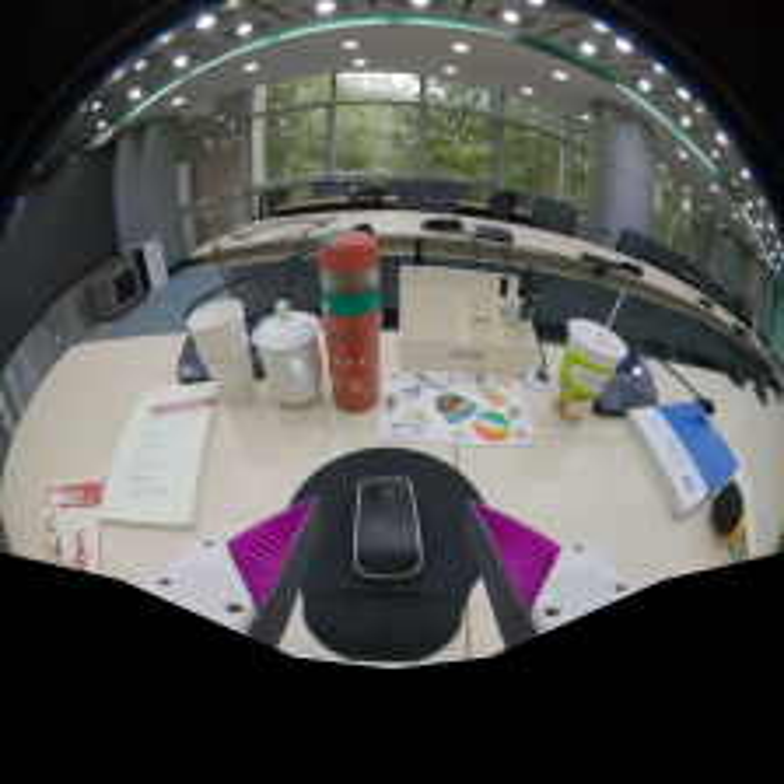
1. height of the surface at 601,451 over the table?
0.0 cm
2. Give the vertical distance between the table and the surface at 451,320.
6.1 cm
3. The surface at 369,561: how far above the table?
2.5 cm
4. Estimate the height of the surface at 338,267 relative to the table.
19.6 cm
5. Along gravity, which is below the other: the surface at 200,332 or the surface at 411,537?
the surface at 411,537
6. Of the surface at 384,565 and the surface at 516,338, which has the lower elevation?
the surface at 384,565
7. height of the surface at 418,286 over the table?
9.7 cm
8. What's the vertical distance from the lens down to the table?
29.0 cm
